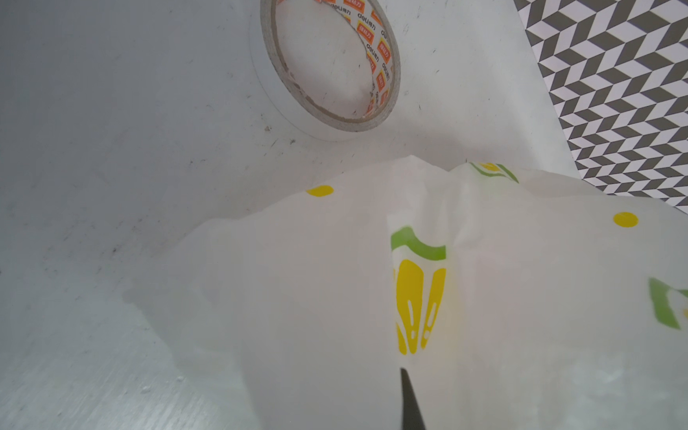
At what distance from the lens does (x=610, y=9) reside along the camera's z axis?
283 mm

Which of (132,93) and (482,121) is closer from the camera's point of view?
(132,93)

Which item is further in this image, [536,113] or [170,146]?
[536,113]

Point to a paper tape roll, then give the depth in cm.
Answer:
(330, 52), 19.1 cm

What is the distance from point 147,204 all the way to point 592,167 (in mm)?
626

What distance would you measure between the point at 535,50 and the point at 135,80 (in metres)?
0.46

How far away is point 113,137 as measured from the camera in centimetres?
13.8

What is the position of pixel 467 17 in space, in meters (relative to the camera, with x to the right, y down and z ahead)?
(0.134, -0.197, 0.276)

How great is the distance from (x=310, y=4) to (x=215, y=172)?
0.394 ft

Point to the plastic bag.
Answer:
[469, 301]

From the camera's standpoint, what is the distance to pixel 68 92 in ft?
0.43

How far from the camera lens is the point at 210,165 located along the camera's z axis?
15.5cm

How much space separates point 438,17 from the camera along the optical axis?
0.824ft

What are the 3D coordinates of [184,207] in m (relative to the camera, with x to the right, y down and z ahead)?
(-0.079, -0.003, 0.149)

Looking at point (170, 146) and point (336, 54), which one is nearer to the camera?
point (170, 146)

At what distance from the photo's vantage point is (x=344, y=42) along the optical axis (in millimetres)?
197

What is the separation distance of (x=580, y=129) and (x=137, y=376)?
0.59 meters

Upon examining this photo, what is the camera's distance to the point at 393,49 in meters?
0.19

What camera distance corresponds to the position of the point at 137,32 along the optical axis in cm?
14.4
